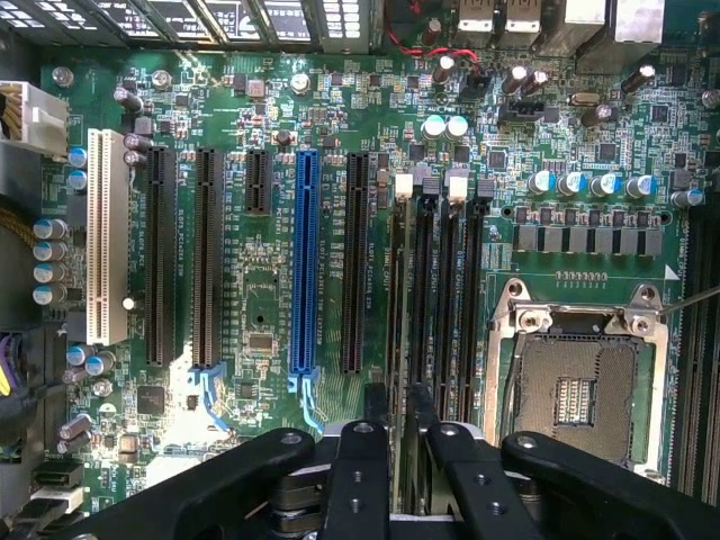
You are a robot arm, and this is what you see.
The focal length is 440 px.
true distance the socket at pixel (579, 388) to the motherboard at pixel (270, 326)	13.3 centimetres
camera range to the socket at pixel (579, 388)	18.5 centimetres
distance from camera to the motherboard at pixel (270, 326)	18.6 centimetres
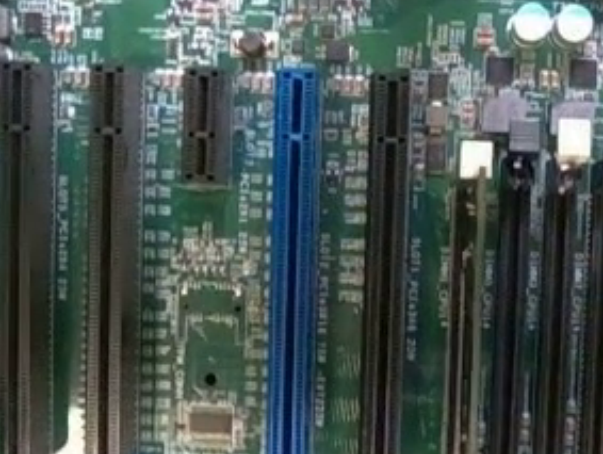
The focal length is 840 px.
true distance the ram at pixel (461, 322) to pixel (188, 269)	6.2 centimetres
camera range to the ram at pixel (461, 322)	18.4 centimetres
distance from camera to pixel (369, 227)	18.5 centimetres
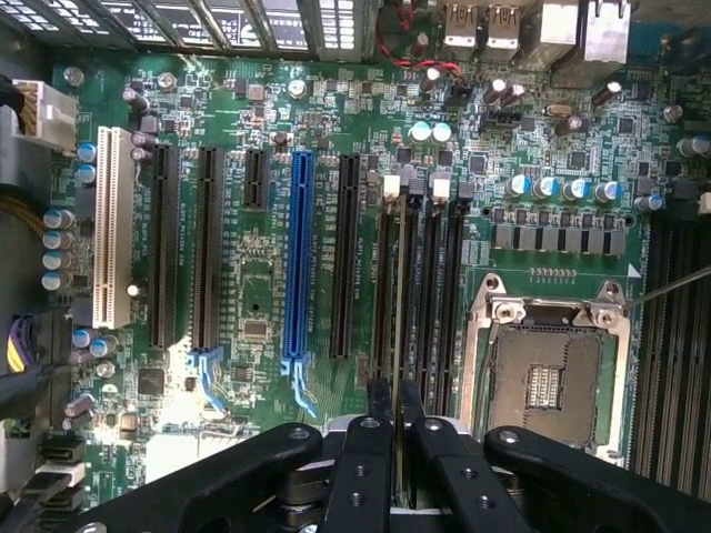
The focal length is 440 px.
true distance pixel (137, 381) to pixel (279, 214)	10.0 centimetres
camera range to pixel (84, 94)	19.0 centimetres
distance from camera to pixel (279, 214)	19.5 centimetres
